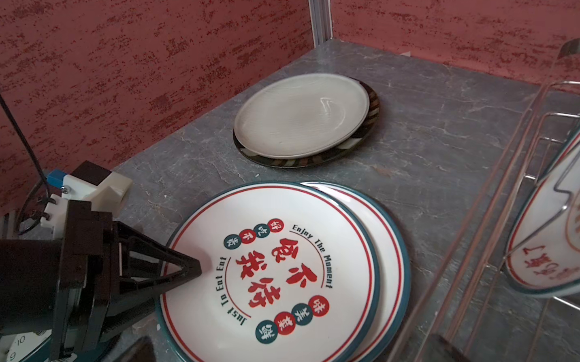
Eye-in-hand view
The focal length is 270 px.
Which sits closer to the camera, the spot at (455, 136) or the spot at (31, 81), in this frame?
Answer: spot at (455, 136)
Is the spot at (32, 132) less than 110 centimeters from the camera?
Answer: Yes
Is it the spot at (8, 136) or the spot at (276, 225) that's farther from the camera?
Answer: spot at (8, 136)
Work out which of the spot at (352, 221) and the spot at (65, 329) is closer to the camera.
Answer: spot at (65, 329)
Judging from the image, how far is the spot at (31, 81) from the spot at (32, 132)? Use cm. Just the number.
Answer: 7.8
